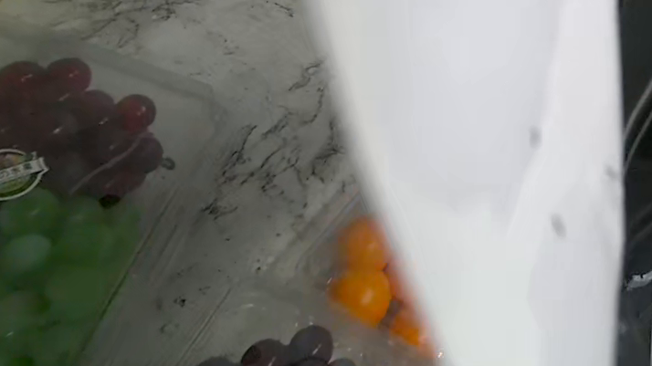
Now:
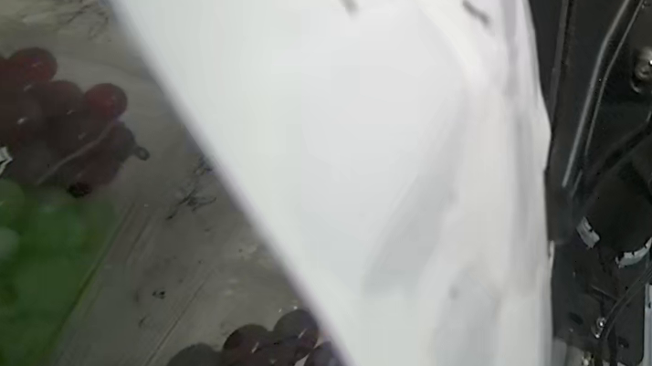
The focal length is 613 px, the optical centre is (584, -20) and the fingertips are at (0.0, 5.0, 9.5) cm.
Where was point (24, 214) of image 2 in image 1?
[57, 222]
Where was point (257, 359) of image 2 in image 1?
out of view
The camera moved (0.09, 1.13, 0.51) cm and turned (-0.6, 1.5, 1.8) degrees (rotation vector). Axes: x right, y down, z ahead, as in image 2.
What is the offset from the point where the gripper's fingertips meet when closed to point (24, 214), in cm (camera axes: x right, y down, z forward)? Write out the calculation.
Same point in image 1: (57, 222)
Lens distortion: small
With the camera's turn undone = (57, 222) rotated by (0.6, -1.5, -1.8) degrees = (39, 237)
Disparity in y = 237 - 214 = 23 px
Pixels from centre = 237 - (-20) = 257 px
Depth = (focal length * move down - pixels from centre * move ahead) / disparity = (613 * 1.13 - 257 * 0.51) / 23 = (692.69 - 131.07) / 23 = 561.62 / 23 = 24.4 cm
Right of the camera ≈ -22.4 cm
Down from the camera ≈ 8.7 cm
From the fingertips = (right, down, depth) - fingertips = (-22.4, 8.7, 24.4) - (0.0, 5.0, 9.5) = (-22.4, 3.7, 14.9) cm
Between the fingers? no
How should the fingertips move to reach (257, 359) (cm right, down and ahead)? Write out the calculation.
Same point in image 1: out of view, so can't triangulate
Estimated depth ≈ 23.3 cm
Right of the camera ≈ -12.5 cm
Down from the camera ≈ 13.5 cm
From the fingertips = (right, down, depth) - fingertips = (-12.5, 13.5, 23.3) - (0.0, 5.0, 9.5) = (-12.5, 8.5, 13.8) cm
Between the fingers? no
